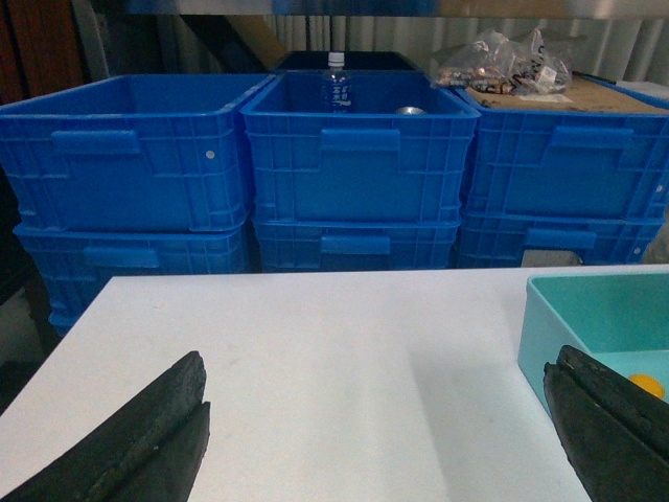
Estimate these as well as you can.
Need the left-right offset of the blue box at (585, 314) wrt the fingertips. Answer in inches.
Around 9.5 in right.
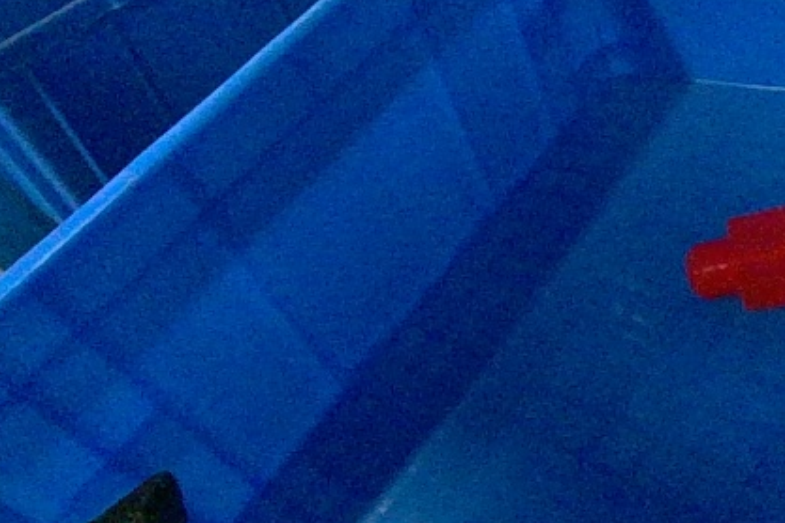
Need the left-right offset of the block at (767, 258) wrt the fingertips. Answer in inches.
Around 4.8 in right.
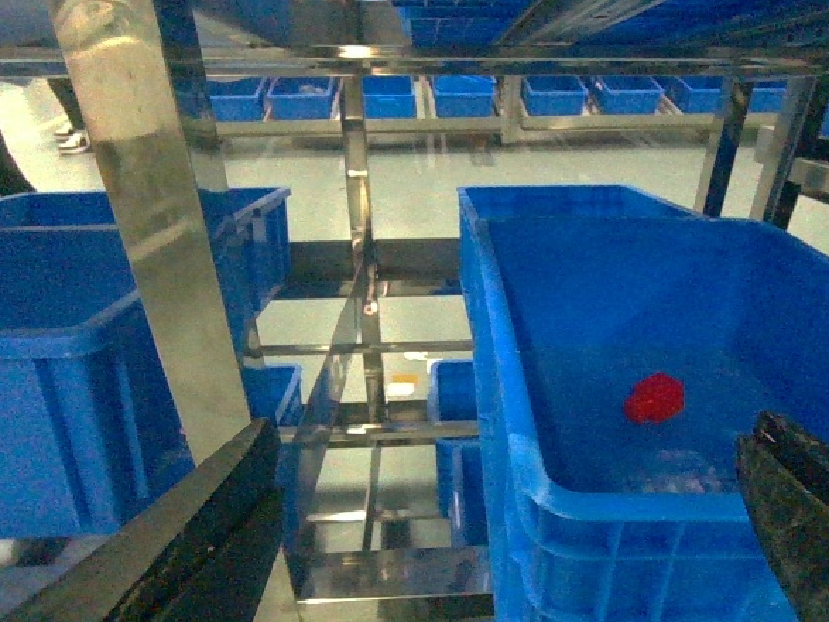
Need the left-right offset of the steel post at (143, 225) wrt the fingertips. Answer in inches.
Around 5.7 in left.
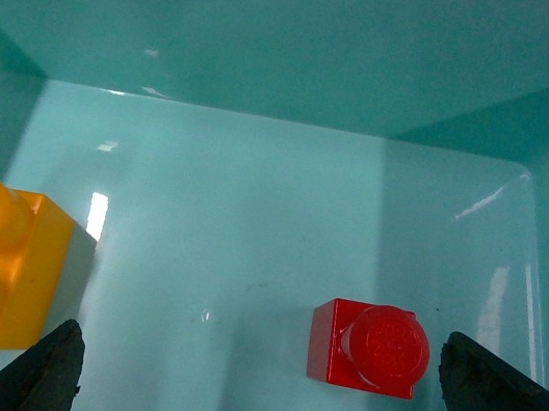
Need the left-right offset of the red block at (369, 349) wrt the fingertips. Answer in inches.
Around 1.5 in right.
